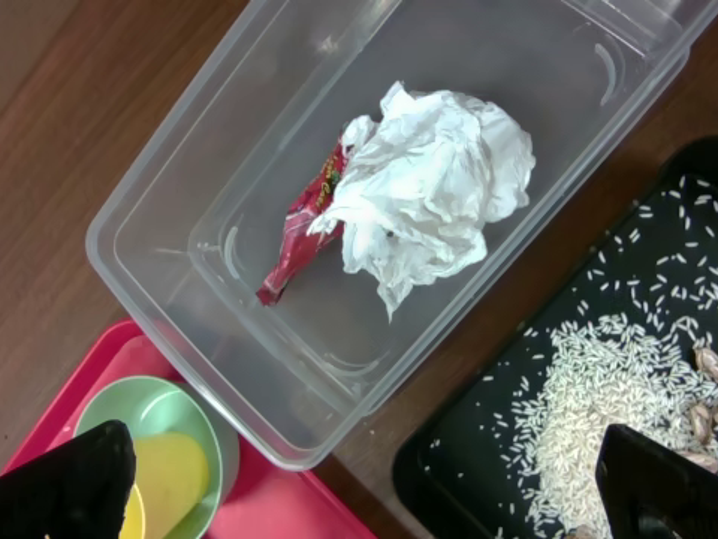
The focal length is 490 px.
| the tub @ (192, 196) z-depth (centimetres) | 33.2 |
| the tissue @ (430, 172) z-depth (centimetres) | 29.1 |
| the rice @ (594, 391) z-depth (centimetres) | 29.2 |
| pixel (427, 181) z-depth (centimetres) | 29.2 |
